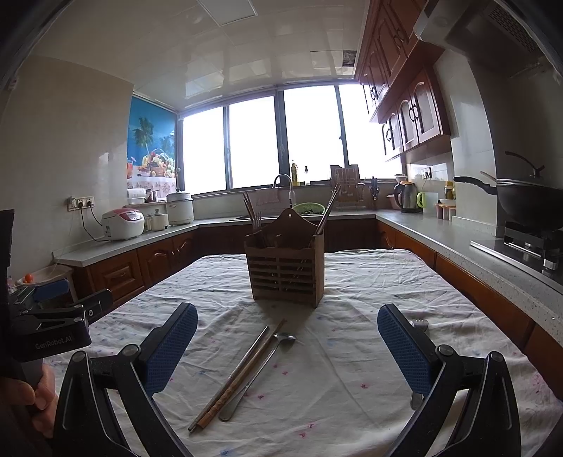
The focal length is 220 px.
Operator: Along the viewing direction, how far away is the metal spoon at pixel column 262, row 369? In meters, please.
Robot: 0.25 metres.
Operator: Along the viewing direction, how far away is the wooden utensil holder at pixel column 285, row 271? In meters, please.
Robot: 0.41 metres.
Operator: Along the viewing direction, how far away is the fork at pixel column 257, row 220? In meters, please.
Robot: 0.48 metres.
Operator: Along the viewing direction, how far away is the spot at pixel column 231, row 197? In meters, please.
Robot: 2.28 metres.
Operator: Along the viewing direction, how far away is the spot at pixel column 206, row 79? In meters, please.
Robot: 1.71 metres.
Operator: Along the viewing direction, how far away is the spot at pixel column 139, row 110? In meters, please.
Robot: 1.60 metres.
